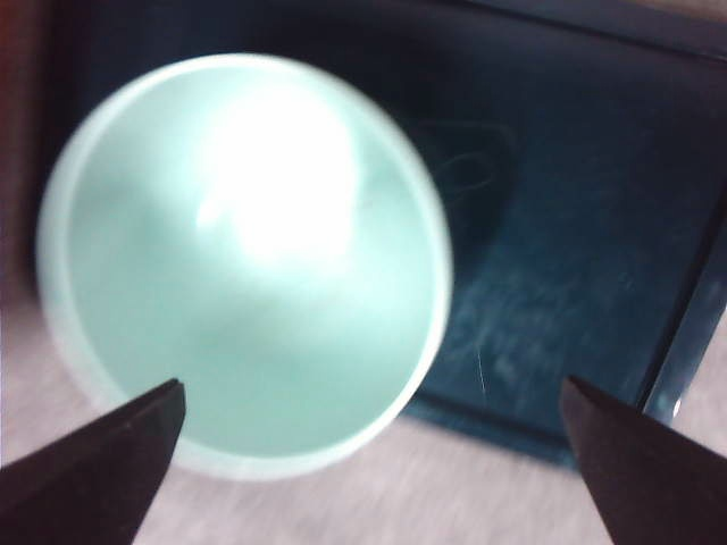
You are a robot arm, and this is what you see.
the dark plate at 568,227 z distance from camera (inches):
7
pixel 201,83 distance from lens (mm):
148
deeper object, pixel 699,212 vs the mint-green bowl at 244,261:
mint-green bowl at 244,261
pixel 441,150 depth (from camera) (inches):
7
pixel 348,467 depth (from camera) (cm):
22
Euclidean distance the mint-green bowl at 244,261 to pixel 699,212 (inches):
7
